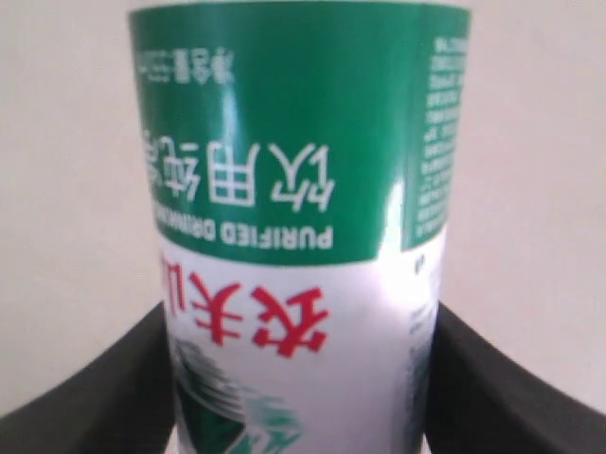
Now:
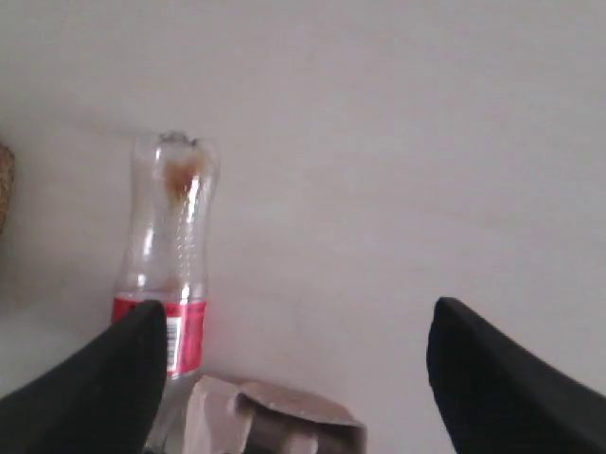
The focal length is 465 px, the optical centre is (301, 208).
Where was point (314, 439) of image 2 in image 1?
out of view
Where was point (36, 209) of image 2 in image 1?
out of view
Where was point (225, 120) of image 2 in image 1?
out of view
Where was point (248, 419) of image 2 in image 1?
out of view
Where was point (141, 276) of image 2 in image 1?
out of view
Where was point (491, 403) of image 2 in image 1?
on the gripper
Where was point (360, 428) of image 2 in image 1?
out of view
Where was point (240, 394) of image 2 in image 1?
out of view
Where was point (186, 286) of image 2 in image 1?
out of view
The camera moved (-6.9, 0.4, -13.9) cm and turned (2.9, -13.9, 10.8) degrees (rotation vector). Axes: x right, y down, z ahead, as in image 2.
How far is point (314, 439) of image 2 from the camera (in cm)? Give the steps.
In image 1: out of view, so can't triangulate
Depth by eye: about 30.4 cm
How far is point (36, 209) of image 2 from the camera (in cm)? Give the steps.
In image 1: out of view, so can't triangulate
Depth by eye: about 35.9 cm
